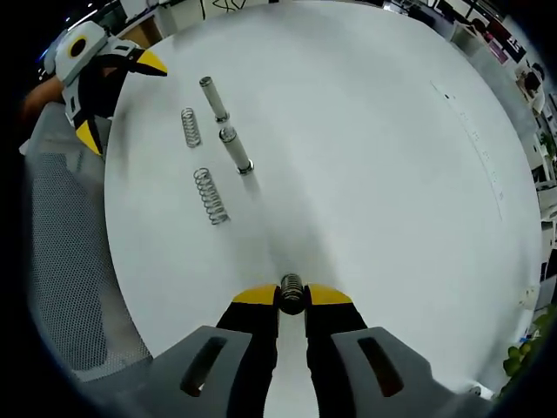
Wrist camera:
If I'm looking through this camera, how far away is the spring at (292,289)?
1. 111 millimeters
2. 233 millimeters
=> 1
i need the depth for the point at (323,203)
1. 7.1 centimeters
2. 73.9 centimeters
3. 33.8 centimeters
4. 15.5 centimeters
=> 4
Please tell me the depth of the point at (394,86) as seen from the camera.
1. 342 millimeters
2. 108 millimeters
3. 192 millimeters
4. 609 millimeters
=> 3
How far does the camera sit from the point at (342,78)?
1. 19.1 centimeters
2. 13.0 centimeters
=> 1
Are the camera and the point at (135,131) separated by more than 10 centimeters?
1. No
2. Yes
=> 2
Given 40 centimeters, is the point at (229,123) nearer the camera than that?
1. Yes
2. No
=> 1
